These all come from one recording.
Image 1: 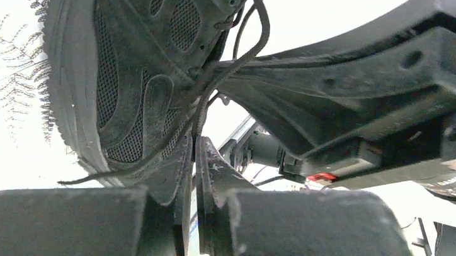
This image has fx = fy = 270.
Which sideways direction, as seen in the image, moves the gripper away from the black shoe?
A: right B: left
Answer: A
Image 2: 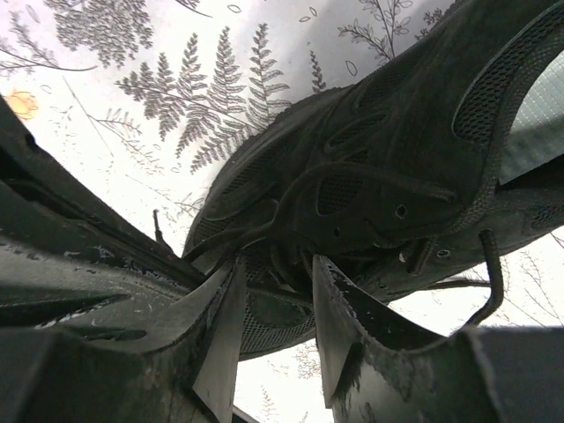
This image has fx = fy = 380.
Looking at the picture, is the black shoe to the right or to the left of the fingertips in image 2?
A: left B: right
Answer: B
